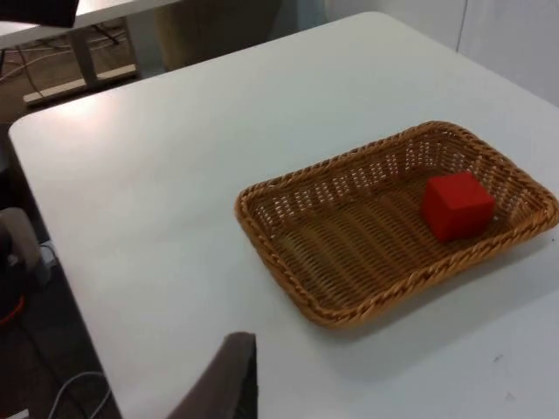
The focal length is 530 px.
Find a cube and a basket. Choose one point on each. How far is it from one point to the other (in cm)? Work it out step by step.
Cube: pixel (456, 205), depth ≈ 52.8 cm
Basket: pixel (246, 218), depth ≈ 52.4 cm
Gap across the image ≈ 20.7 cm
Depth gap = 52.8 − 52.4 = 0.4 cm
Distance = √(gap across the image² + depth gap²) = √(20.7² + 0.4²) = 20.7 cm
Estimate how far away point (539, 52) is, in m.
0.76
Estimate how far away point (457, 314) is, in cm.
52.0
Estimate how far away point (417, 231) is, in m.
0.58
